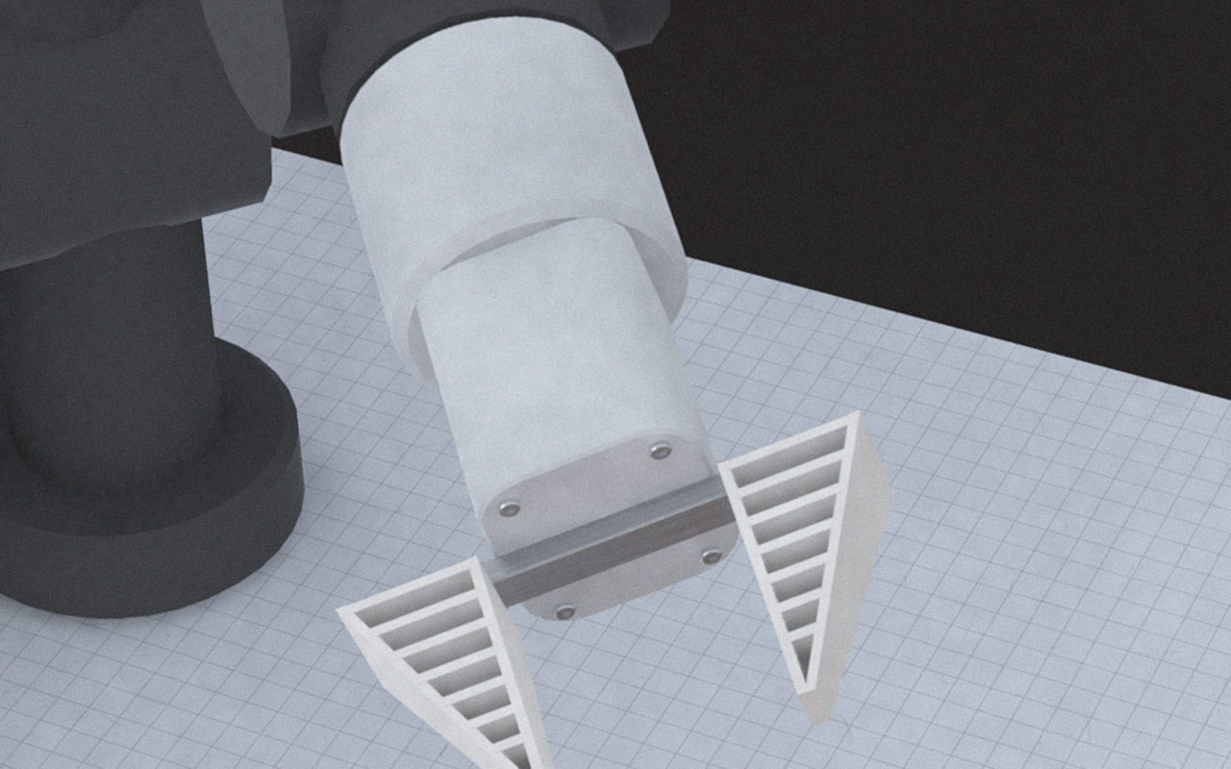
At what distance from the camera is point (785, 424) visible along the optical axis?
1.44 meters

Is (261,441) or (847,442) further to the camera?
(261,441)

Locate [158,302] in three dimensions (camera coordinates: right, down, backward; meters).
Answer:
(-0.142, -0.025, -1.332)

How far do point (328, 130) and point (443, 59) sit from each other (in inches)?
36.86

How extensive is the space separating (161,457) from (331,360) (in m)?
0.12

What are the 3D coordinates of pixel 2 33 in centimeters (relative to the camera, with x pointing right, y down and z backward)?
(-18.1, -10.4, -127.1)

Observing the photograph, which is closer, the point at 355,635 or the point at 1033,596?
the point at 355,635

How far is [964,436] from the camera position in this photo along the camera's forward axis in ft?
4.71

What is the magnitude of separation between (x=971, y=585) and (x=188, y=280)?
268 mm

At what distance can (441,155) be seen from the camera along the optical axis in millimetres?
945

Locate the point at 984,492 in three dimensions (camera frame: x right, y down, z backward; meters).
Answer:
(0.121, 0.036, -1.412)

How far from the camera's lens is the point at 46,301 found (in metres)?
1.32

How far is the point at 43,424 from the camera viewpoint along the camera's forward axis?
1358 mm

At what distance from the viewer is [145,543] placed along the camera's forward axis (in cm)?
135.4

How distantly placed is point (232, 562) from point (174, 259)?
107 mm

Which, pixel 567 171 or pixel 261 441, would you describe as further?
pixel 261 441

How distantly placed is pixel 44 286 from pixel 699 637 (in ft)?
0.77

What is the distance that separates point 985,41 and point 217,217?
1.115ft

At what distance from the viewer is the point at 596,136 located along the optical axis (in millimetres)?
950

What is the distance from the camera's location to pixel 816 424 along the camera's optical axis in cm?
144.2

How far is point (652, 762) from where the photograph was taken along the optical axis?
131.7 centimetres
